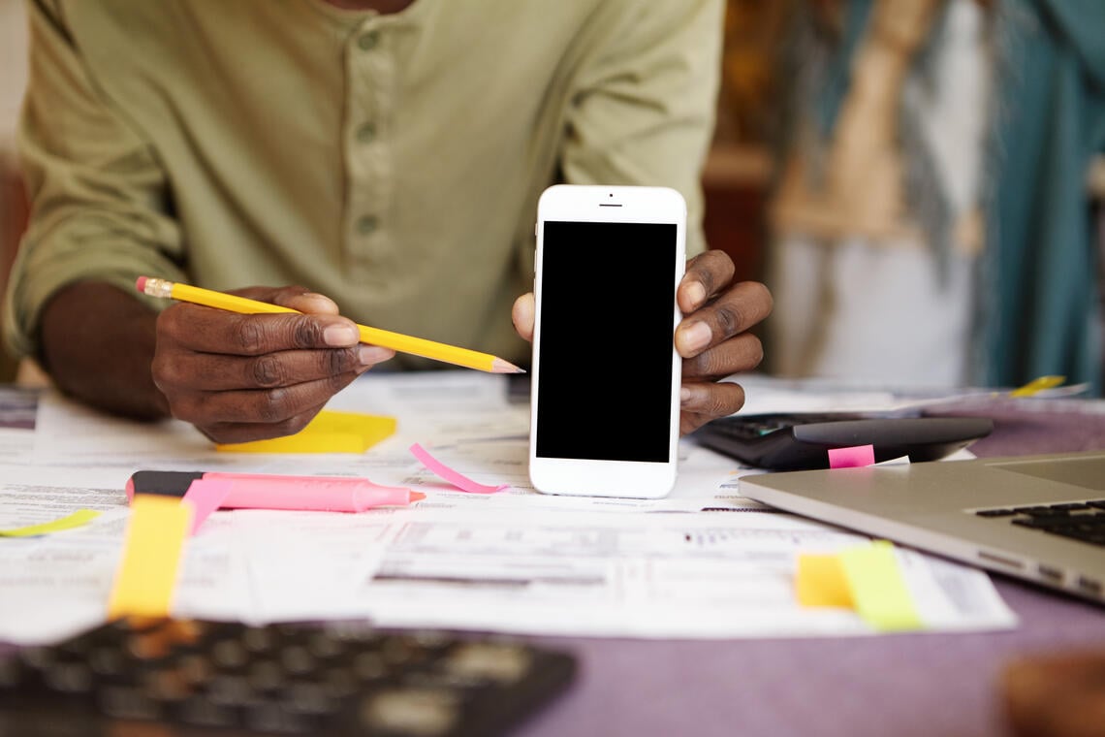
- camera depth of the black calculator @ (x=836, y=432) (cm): 75
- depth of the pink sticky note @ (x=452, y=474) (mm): 733
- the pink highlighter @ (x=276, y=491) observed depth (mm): 677
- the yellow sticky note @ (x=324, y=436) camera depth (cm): 82
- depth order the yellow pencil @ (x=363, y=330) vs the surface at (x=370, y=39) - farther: surface at (x=370, y=39)
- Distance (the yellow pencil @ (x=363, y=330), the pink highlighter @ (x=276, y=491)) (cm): 9
